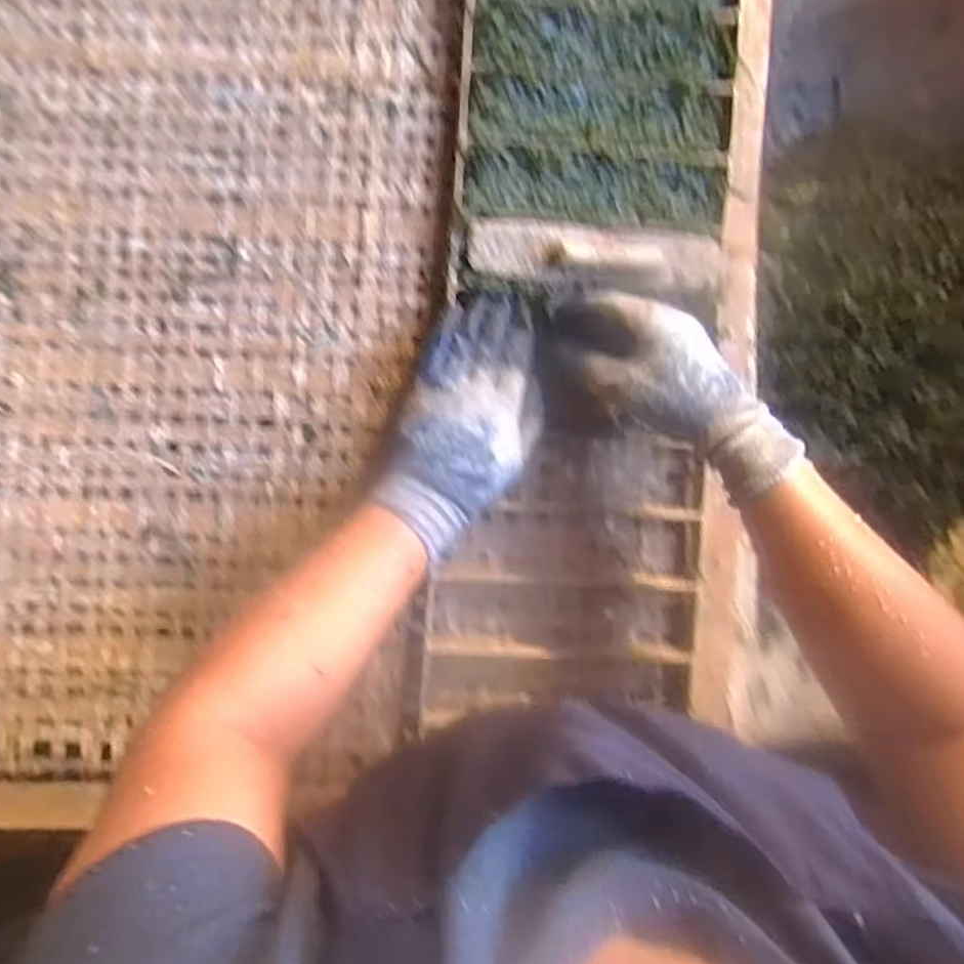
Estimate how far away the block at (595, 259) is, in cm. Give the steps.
Edge pixels: (467, 244), (722, 267)
Physical span ≈ 20.8 cm
Span in pixels = √((722 - 467)² + (267 - 244)²) = 256 px
Focal length ≈ 680 px
Distance = focal length × physical span / span in pixels = 680 × 20.8 / 256 = 55.2 cm
